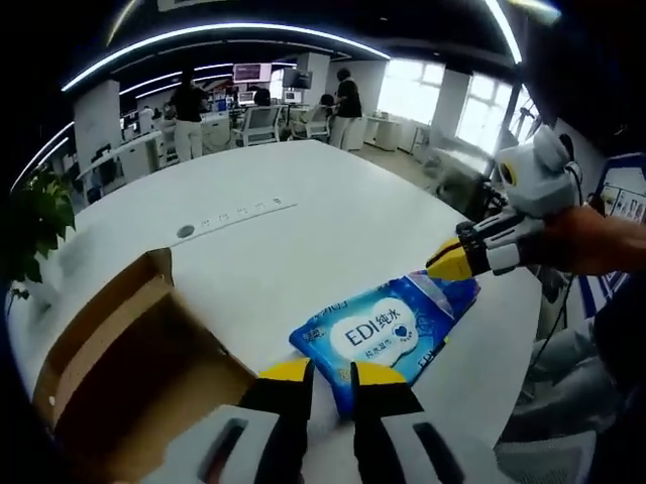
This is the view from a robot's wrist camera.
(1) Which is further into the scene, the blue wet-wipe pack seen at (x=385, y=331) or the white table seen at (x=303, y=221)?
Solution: the white table
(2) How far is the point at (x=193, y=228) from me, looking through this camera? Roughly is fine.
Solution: 36 cm
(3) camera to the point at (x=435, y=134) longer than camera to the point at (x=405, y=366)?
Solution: yes
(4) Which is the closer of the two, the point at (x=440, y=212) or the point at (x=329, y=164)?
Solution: the point at (x=440, y=212)
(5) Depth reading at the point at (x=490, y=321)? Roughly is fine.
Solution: 28 cm
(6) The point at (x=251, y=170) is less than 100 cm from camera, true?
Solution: yes
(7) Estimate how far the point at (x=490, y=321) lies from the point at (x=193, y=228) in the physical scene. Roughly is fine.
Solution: 58 cm
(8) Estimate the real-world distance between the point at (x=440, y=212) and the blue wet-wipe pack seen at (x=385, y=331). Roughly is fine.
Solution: 47 cm
